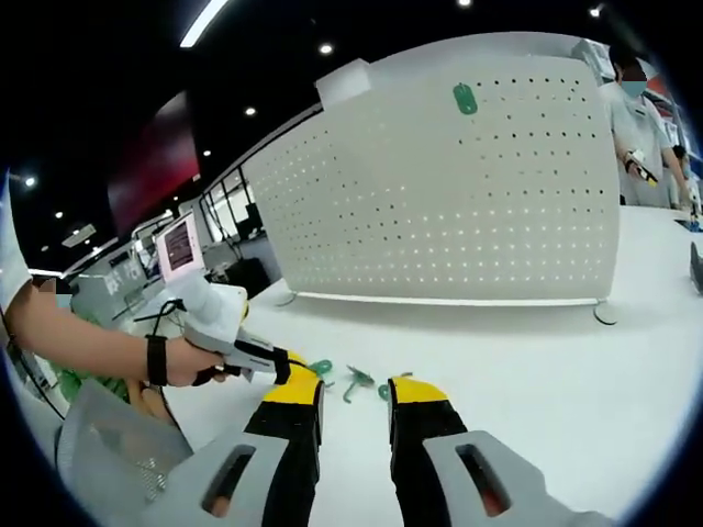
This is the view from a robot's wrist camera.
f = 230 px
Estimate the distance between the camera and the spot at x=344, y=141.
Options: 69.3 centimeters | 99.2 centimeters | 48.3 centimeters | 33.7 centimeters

33.7 centimeters

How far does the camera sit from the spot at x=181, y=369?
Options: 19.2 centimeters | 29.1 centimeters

19.2 centimeters

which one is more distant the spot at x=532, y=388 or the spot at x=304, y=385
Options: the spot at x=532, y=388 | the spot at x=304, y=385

the spot at x=532, y=388

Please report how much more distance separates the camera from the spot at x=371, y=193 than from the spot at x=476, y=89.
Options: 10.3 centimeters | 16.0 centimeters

16.0 centimeters

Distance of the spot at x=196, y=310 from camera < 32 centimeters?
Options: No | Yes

Yes

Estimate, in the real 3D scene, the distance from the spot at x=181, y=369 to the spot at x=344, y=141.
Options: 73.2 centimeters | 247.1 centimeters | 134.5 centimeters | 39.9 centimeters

39.9 centimeters

